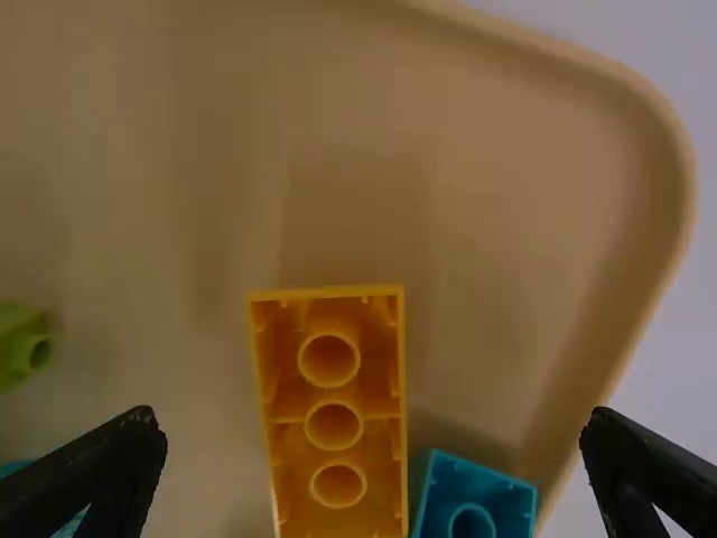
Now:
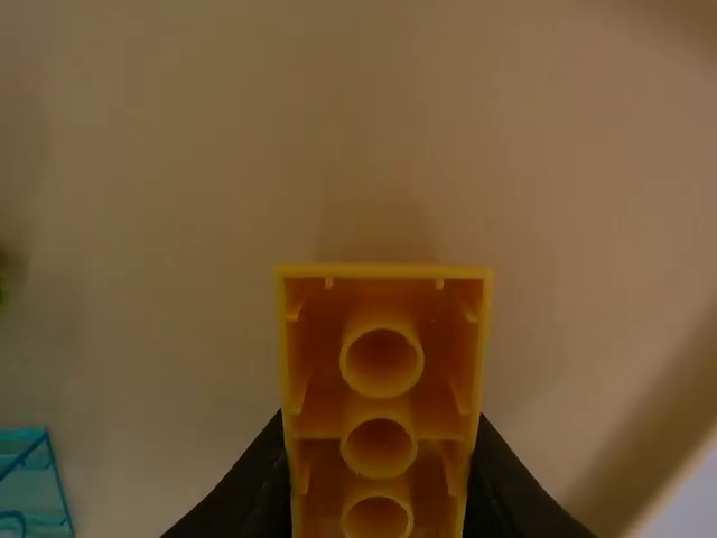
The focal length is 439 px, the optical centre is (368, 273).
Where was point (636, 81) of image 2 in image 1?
[498, 119]
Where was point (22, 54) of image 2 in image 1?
[53, 173]
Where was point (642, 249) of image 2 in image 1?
[533, 240]
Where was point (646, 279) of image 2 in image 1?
[542, 263]
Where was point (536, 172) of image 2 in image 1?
[438, 196]
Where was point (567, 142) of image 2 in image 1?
[457, 171]
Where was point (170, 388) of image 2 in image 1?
[193, 401]
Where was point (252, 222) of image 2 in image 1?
[234, 266]
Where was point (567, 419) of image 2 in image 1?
[506, 381]
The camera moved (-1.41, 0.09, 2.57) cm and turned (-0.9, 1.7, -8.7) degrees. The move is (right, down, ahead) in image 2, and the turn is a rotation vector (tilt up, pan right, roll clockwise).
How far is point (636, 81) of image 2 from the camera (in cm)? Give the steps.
Match in image 1: (498, 119)
Lens distortion: small
Corrected for the turn = (498, 119) rotated by (0.9, -1.7, 8.7) degrees = (507, 133)
Disparity in x = 507 - 636 = -129 px
Pixels from centre = 507 - 368 = 139 px
Depth = (focal length × move right - pixels from centre × move ahead) / disparity = (439 × (-1.41) - 139 × 2.57) / (-129) = (-618.99 - 357.23) / (-129) = -976.22 / (-129) = 7.6 cm
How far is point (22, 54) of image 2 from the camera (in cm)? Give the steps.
Match in image 1: (53, 173)
Lens distortion: small
Corrected for the turn = (53, 173) rotated by (0.9, -1.7, 8.7) degrees = (51, 115)
Disparity in y = 115 - 54 = 61 px
Pixels from centre = 115 - 273 = -158 px
Depth = (focal length × move down - pixels from centre × move ahead) / disparity = (439 × 0.09 - (-158) × 2.57) / 61 = (39.51 - (-406.06)) / 61 = 445.57 / 61 = 7.3 cm
